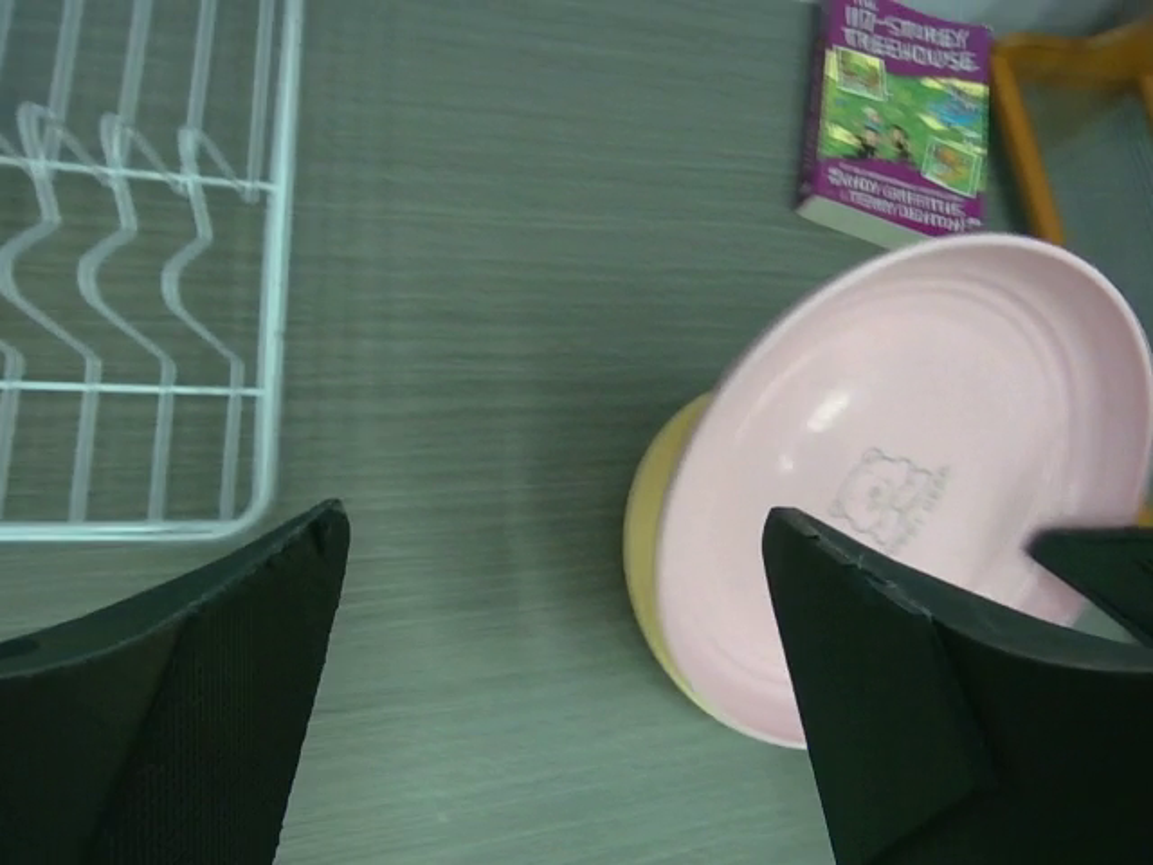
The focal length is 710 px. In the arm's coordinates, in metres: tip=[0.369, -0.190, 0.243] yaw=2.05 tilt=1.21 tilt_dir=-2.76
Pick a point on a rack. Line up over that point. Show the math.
Rack: pixel (146, 163)
Where the gripper would land: (448, 606)
Error right in the picture ≈ -0.168 m
Error up in the picture ≈ 0.217 m
Picture right, in the arm's axes = (cos(yaw), sin(yaw)) = (cos(2.05), sin(2.05)) = (-0.461, 0.887)
Picture up, in the arm's axes = (-sin(yaw), cos(yaw)) = (-0.887, -0.461)
Move = error right · picture right + error up · picture up = -0.168 · (-0.461, 0.887) + 0.217 · (-0.887, -0.461) = (-0.115, -0.249) m
Goal = tip + move = (0.369, -0.190) + (-0.115, -0.249) = (0.254, -0.439) m
Distance to move = √((-0.115)² + (-0.249)²) = 0.274 m
Already lined up (within 0.02 m)? 0.274 ≥ 0.02, so no
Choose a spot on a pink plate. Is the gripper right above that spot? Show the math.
Pink plate: pixel (950, 404)
Where the gripper would land: (448, 606)
Error right in the picture ≈ 0.164 m
Error up in the picture ≈ 0.064 m
Picture right, in the arm's axes = (cos(yaw), sin(yaw)) = (cos(2.05), sin(2.05)) = (-0.461, 0.887)
Picture up, in the arm's axes = (-sin(yaw), cos(yaw)) = (-0.887, -0.461)
Move = error right · picture right + error up · picture up = 0.164 · (-0.461, 0.887) + 0.064 · (-0.887, -0.461) = (-0.132, 0.116) m
Goal = tip + move = (0.369, -0.190) + (-0.132, 0.116) = (0.237, -0.074) m
Distance to move = √((-0.132)² + 0.116²) = 0.176 m
Lined up (within 0.02 m)? 0.176 ≥ 0.02, so no
